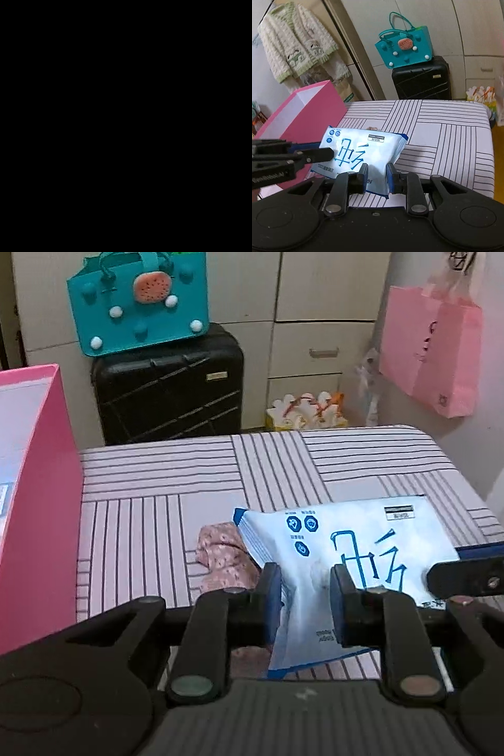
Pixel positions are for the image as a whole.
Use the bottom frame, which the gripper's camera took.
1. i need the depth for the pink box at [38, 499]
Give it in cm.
Depth: 19.8 cm.
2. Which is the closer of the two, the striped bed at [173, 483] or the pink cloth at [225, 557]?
The pink cloth, it seems.
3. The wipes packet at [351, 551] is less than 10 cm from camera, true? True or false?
false
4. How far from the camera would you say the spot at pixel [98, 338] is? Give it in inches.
Roughly 29.7 in from the viewpoint.
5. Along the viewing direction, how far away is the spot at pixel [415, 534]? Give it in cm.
Approximately 19.5 cm.
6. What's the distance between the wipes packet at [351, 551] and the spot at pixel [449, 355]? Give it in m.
0.746 m
